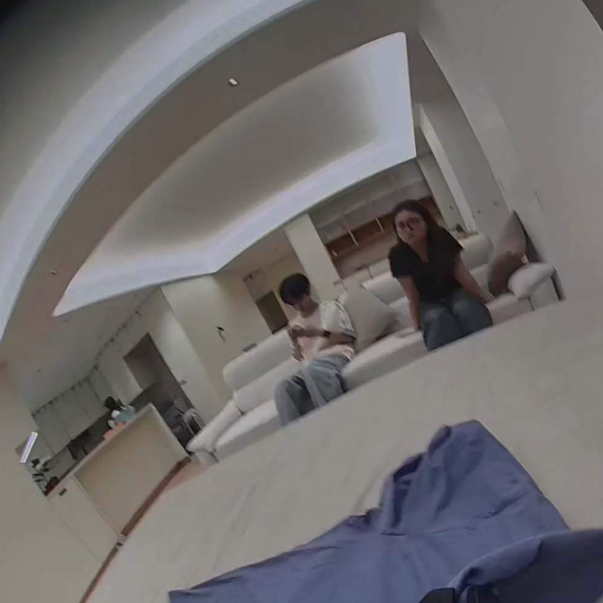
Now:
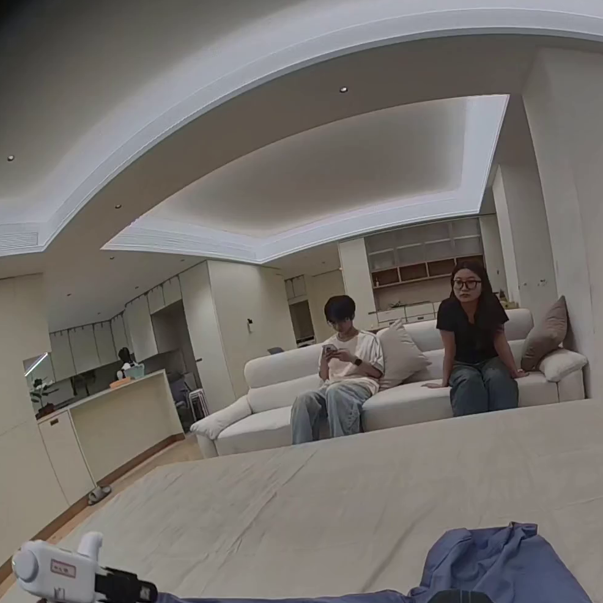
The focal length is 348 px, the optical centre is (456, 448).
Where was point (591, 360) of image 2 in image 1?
[557, 267]
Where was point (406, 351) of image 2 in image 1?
[372, 308]
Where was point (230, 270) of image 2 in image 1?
[186, 287]
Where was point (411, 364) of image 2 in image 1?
[380, 319]
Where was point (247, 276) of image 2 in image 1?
[205, 287]
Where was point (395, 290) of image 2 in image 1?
[355, 254]
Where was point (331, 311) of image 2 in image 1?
[285, 293]
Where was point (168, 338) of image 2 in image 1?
[147, 373]
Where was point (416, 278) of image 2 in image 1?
[371, 236]
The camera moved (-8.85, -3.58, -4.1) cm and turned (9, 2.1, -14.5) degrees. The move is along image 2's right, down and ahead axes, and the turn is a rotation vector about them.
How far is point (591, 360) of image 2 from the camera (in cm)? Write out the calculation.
In image 1: (557, 267)
Lens distortion: too large to triangulate
Estimated depth ≈ 177.9 cm
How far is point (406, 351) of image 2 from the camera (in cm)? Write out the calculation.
In image 1: (372, 308)
Lens distortion: too large to triangulate
Estimated depth ≈ 227.5 cm
